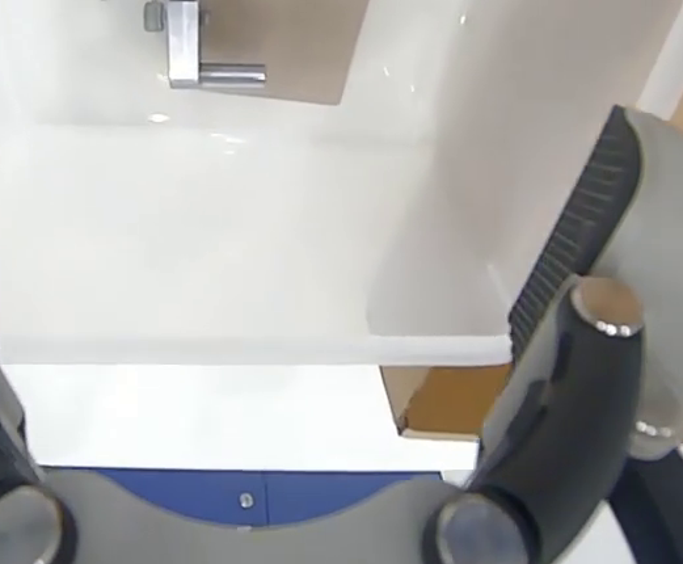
Q: What is the distance between the surface at 353,433 and the surface at 156,13, measured point to point?
A: 32.1 cm or so.
Q: Is the surface at 353,433 at a shallower depth than the L-shaped metal bracket at pixel 188,47? True or false?
A: False
Q: how far away is the surface at 549,221 from the surface at 171,459
A: 32.7 cm
Q: In this picture, how far from the camera is the surface at 513,484?
A: Approximately 7.6 cm.
Q: Tell me the distance from the viewpoint to the surface at 156,13.
A: It's roughly 20.1 cm from the lens.
